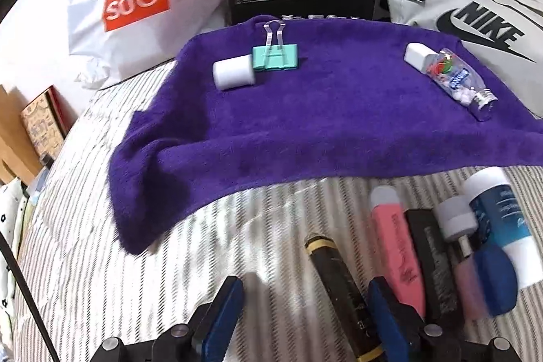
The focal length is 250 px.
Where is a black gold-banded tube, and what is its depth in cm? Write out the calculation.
Position in the image: (337, 281)
Opposite edges: (337, 318), (366, 304)
Apparent size = sqrt((366 - 337)^2 + (318 - 304)^2) = 32 px
True size: about 1.4 cm
Depth = focal length * true size / apparent size = 250 * 1.4 / 32 = 10.9 cm
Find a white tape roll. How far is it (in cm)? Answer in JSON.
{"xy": [234, 73], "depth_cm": 18.1}
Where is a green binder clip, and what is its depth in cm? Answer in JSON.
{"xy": [276, 57], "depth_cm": 20.5}
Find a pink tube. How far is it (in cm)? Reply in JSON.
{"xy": [396, 244], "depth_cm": 12.2}
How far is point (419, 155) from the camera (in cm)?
14.0
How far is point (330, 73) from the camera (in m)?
0.21
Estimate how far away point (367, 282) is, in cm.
12.4
